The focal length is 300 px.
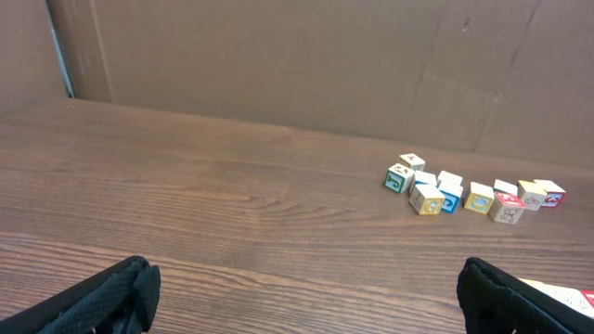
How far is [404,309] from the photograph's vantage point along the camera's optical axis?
278 millimetres

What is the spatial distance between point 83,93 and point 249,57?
1.346 feet

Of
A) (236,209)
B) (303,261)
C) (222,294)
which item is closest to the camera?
(222,294)

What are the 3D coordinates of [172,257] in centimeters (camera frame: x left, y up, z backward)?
(12.7, -9.0, -30.3)

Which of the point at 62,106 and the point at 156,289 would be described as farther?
the point at 62,106

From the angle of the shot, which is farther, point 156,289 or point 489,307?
point 156,289

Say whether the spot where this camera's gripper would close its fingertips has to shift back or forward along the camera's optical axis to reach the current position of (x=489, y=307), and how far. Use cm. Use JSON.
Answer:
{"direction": "back", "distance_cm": 2.2}

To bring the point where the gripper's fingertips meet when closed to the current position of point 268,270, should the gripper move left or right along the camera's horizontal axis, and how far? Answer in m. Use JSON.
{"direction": "left", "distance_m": 0.028}

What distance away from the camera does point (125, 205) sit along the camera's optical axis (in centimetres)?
36.5

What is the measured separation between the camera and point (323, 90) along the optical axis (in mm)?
594

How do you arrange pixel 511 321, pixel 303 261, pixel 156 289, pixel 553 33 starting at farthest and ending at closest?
pixel 553 33
pixel 303 261
pixel 156 289
pixel 511 321

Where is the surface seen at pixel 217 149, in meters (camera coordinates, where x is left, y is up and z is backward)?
(0.136, 0.031, -0.509)

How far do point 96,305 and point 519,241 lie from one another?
1.484 feet

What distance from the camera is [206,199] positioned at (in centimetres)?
39.0

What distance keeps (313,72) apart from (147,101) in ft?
1.234

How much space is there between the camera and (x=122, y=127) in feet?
1.794

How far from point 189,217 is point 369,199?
0.794 feet

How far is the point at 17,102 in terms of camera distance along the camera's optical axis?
0.580 meters

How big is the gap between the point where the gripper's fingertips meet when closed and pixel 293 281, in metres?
0.213

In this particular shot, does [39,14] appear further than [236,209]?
Yes

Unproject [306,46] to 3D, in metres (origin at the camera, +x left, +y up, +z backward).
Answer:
(-0.016, 0.225, -0.558)

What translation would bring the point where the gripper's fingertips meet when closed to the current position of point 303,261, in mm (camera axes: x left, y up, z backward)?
(-7, -64, -222)

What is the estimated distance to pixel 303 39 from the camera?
0.553 meters

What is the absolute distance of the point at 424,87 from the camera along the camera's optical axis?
0.564 meters

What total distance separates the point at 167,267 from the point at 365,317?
7.56 inches

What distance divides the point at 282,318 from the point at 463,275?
20.8cm

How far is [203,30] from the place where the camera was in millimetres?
572
